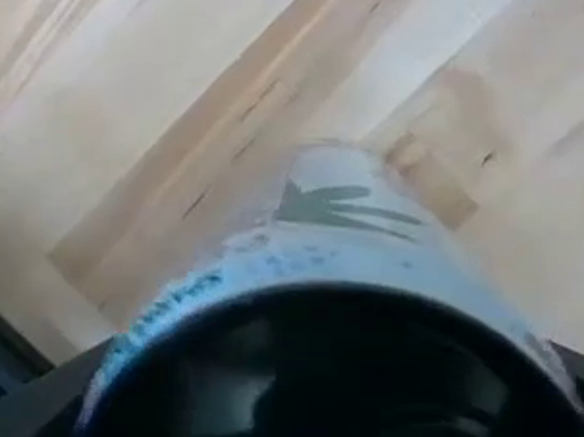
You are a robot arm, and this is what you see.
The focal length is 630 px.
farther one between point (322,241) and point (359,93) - point (359,93)
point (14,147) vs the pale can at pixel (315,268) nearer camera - the pale can at pixel (315,268)
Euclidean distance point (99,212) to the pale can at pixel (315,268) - 0.173 m
